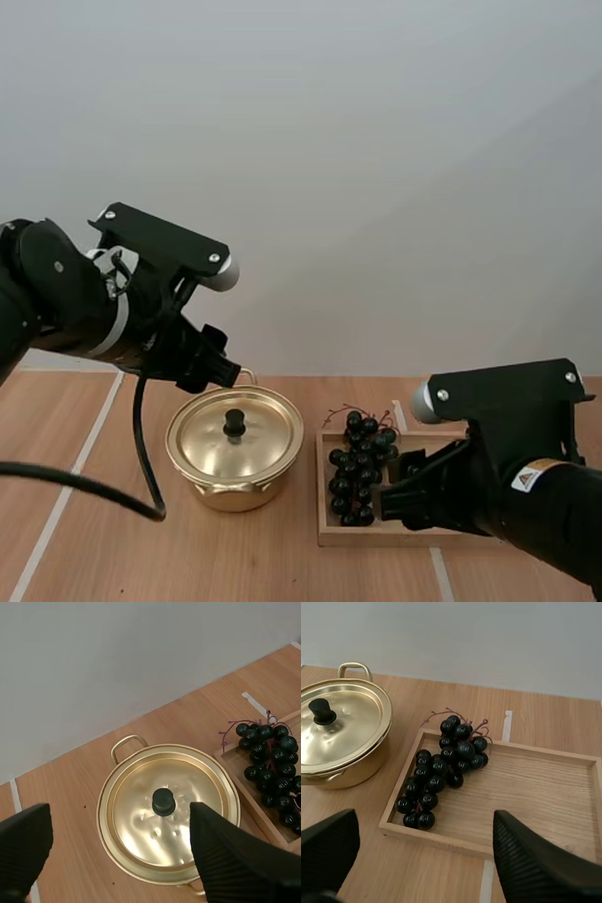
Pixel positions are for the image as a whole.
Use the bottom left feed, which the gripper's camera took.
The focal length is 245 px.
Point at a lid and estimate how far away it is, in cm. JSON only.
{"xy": [166, 813], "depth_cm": 27.7}
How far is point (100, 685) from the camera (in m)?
0.367
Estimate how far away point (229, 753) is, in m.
0.374
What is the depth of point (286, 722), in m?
0.382
